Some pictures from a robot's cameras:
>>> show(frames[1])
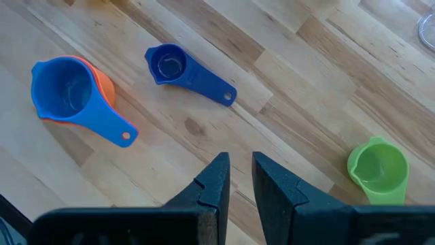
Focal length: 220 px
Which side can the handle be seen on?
left
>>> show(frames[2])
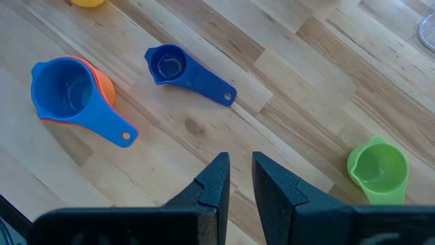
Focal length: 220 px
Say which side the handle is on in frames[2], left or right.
left
